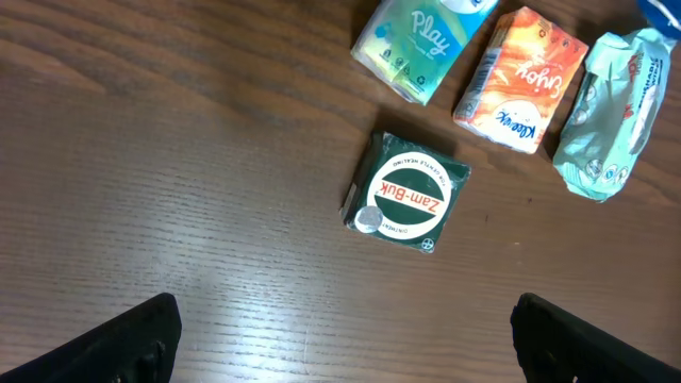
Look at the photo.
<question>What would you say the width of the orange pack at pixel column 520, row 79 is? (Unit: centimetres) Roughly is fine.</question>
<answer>5 cm</answer>
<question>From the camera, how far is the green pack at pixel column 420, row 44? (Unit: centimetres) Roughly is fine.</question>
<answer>18 cm</answer>
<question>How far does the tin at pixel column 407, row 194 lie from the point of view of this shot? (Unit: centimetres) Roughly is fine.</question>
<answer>21 cm</answer>
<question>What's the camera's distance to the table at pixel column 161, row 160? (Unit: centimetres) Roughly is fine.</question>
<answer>20 cm</answer>
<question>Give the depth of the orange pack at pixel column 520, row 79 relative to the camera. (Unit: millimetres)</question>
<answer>204 mm</answer>
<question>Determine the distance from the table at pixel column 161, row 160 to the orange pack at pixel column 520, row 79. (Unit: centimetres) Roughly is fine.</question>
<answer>22 cm</answer>
